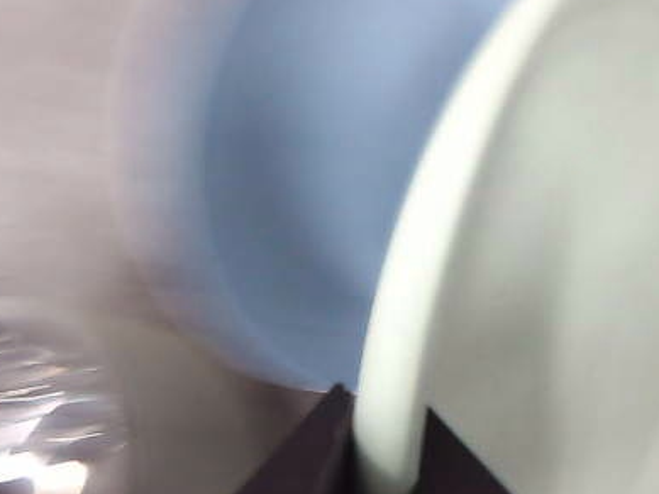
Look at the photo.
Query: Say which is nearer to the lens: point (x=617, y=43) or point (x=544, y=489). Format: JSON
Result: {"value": "point (x=617, y=43)"}
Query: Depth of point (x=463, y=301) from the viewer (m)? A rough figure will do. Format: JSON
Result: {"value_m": 0.15}
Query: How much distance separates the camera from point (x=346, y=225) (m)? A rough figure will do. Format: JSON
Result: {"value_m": 0.32}
